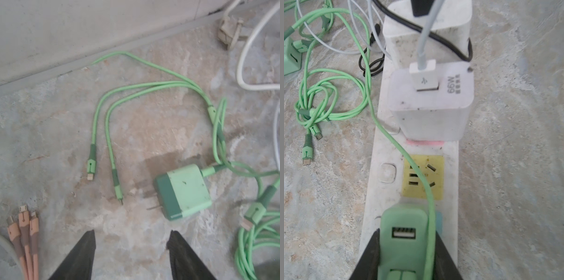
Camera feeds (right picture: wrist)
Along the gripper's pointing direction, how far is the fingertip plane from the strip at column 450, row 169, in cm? The strip at column 450, row 169: 4.7 cm.
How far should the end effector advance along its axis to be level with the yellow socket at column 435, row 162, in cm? Looks like 5.2 cm.
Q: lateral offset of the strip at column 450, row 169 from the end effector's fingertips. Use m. For the strip at column 450, row 169: 0.038 m to the right.
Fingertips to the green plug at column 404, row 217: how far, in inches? It measures 0.8 in.
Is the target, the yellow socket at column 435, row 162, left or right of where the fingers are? Right, judging by the image.
